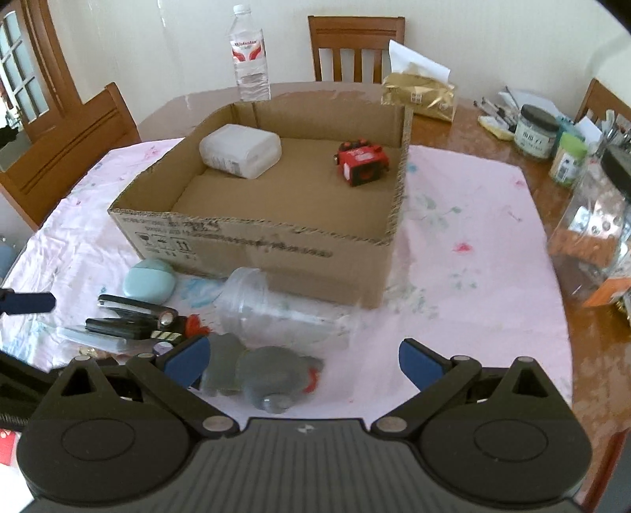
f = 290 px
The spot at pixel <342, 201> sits 28.3cm from the camera.
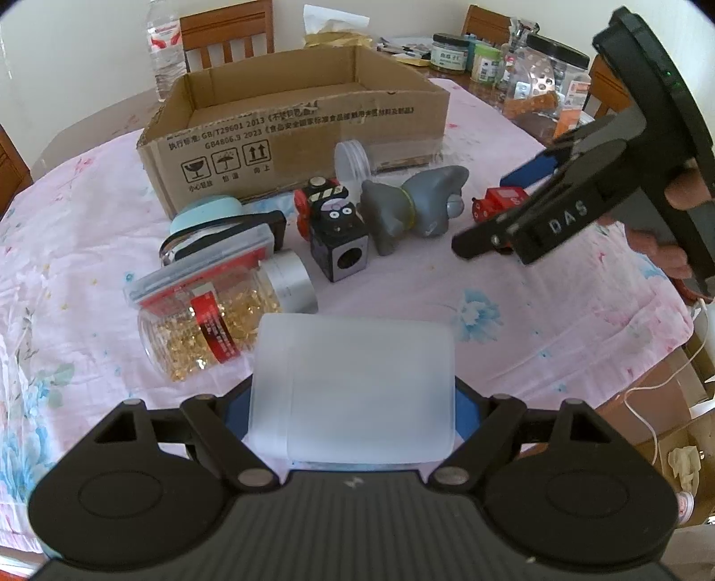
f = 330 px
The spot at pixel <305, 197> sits 18.9cm from the camera.
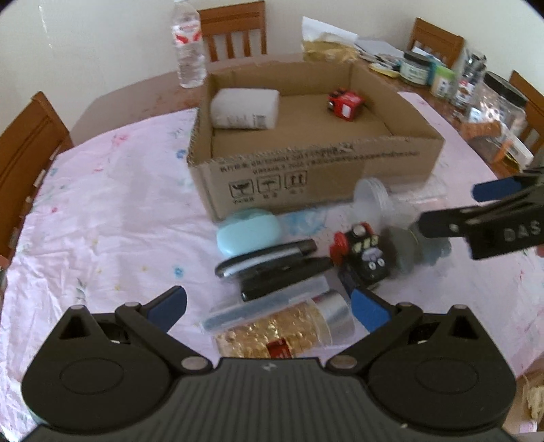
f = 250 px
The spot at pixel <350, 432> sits 3.5cm from the camera.
